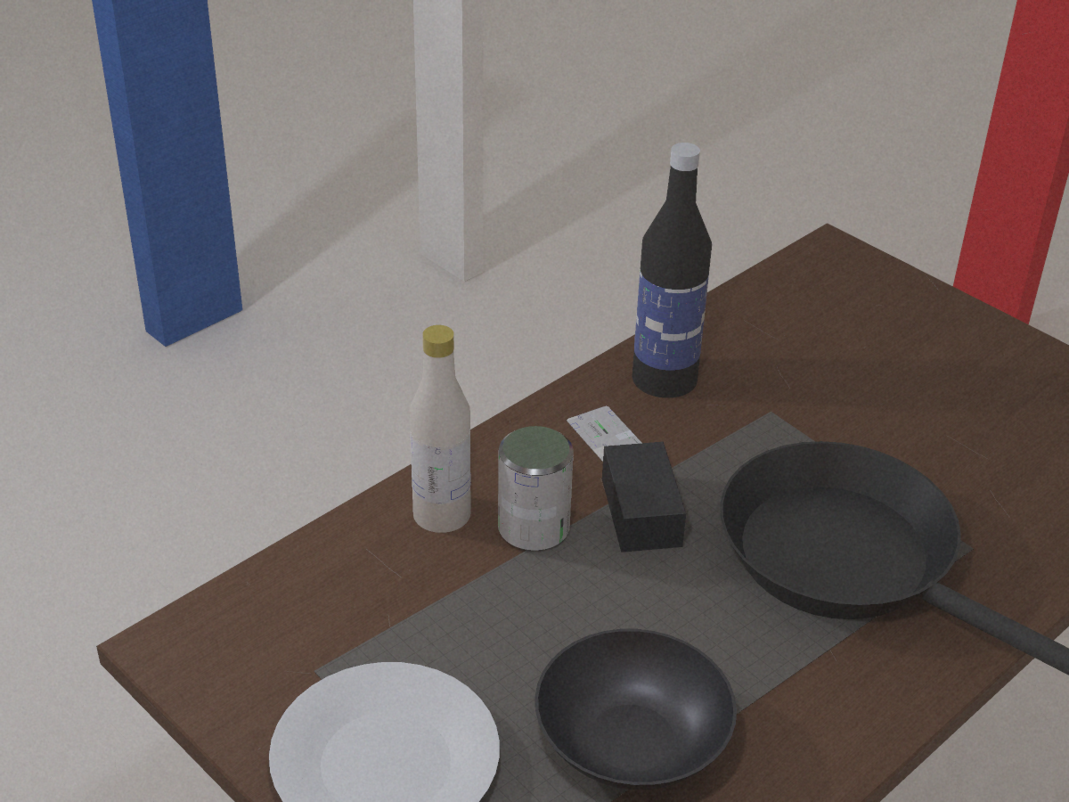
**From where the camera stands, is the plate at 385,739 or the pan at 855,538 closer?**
Of the plate at 385,739 and the pan at 855,538, the shallower in depth is the plate.

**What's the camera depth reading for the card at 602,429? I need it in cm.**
The depth of the card at 602,429 is 177 cm.

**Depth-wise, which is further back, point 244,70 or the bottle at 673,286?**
Ranking point 244,70 and the bottle at 673,286 by depth, the farther comes out as point 244,70.

